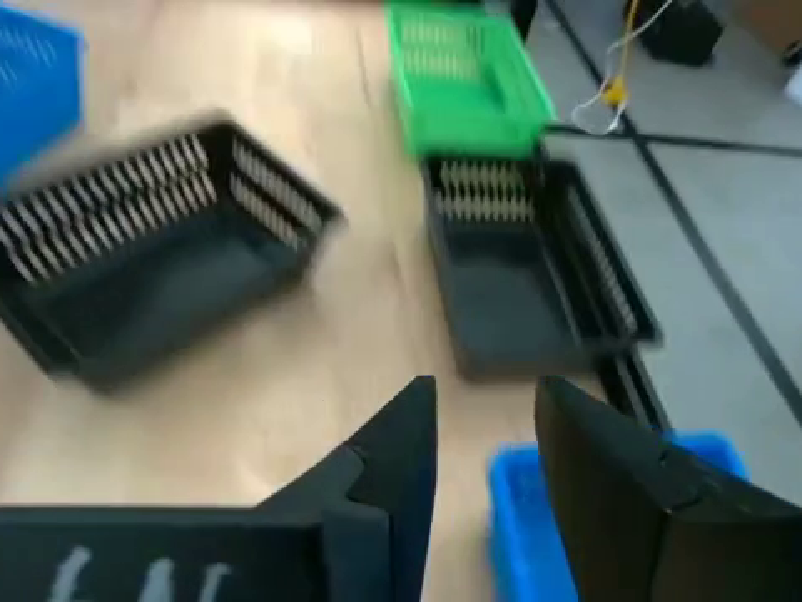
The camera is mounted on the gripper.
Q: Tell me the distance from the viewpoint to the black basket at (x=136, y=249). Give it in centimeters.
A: 31.4
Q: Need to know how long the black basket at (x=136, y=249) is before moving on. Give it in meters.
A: 0.156
